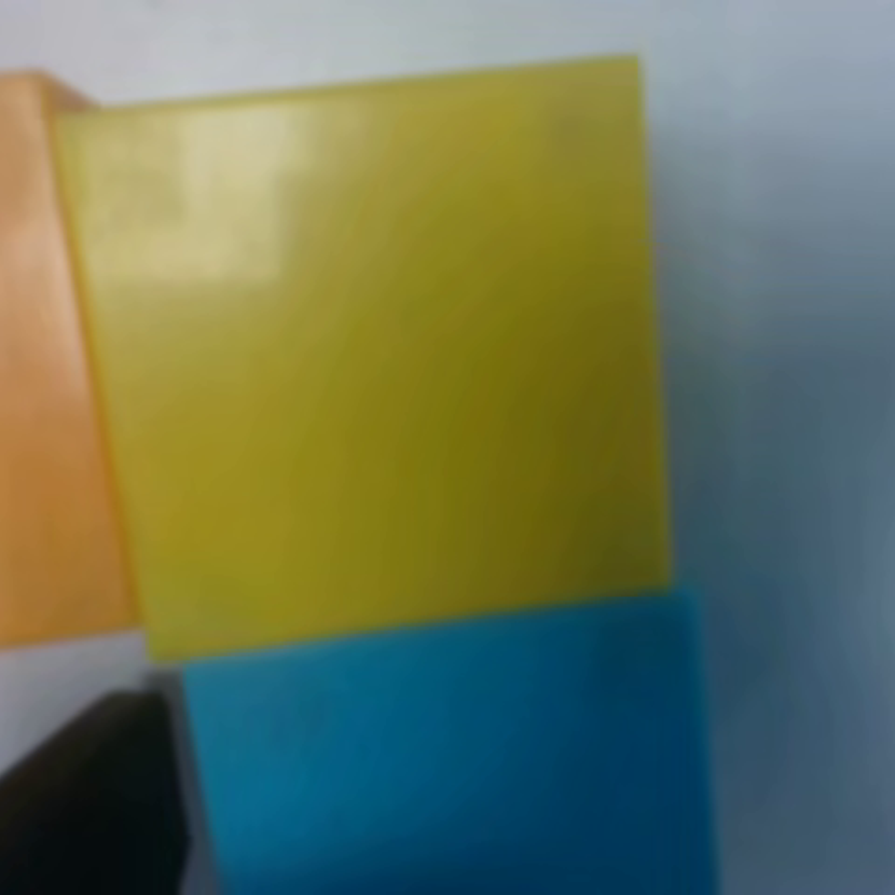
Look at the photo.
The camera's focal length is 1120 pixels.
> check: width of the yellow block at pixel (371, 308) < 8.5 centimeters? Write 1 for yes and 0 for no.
1
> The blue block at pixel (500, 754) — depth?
Approximately 9.8 centimeters
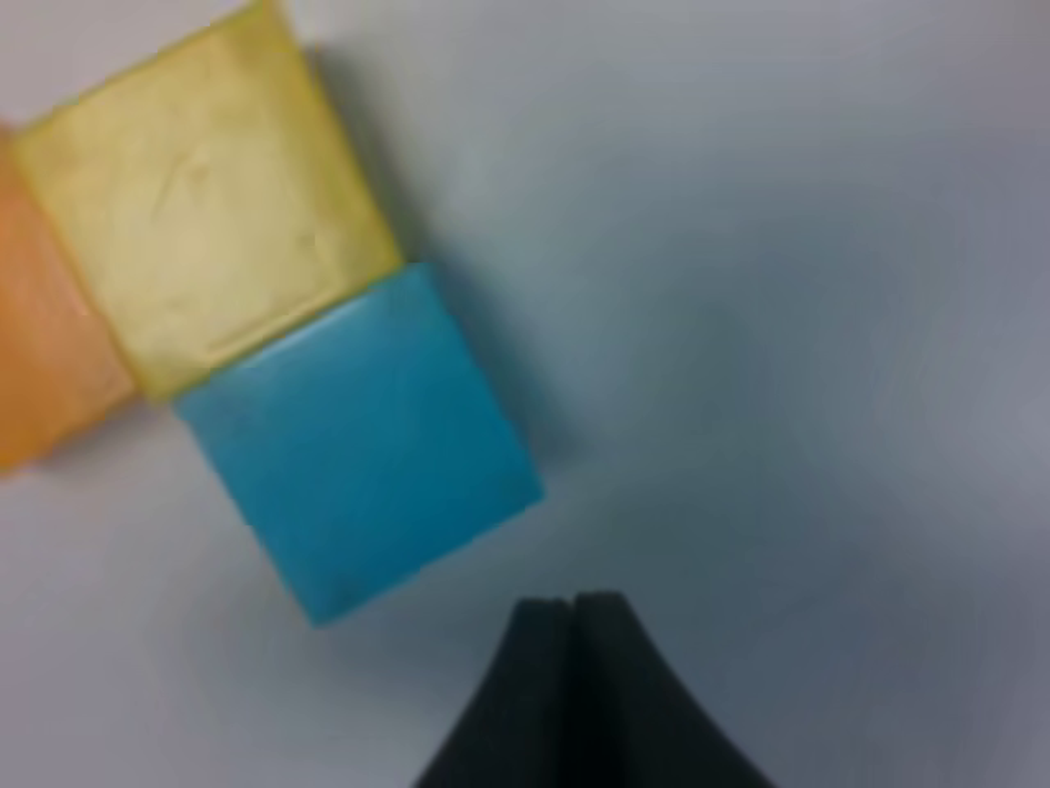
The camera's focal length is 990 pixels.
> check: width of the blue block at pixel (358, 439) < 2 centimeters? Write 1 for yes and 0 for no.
0
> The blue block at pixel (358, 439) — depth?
Approximately 14.4 centimeters
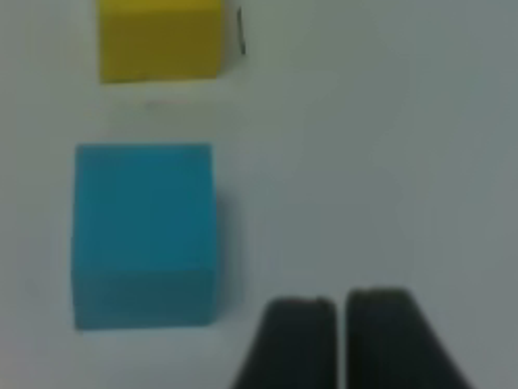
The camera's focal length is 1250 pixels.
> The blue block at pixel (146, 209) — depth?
Approximately 34.3 centimeters
